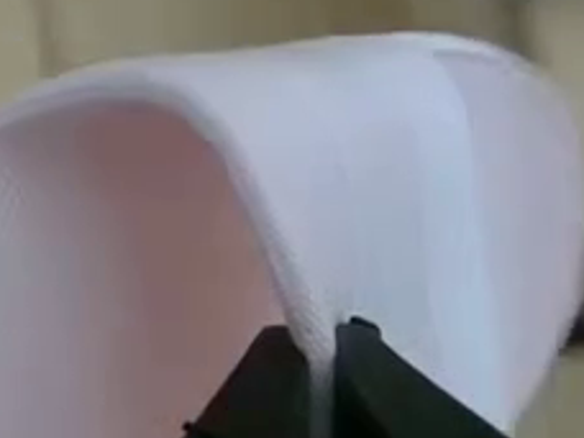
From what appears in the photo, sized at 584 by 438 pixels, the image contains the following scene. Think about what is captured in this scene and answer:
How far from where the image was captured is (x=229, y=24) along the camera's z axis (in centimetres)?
40.9

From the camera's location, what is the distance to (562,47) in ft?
0.911

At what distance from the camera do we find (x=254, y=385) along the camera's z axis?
0.084 m

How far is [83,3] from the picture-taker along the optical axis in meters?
0.387

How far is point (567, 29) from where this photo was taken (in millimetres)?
280

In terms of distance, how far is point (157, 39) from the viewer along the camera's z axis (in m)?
0.394

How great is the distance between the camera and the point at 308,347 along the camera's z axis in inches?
3.80

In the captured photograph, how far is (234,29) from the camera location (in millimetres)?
409

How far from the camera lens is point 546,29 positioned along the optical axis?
278mm
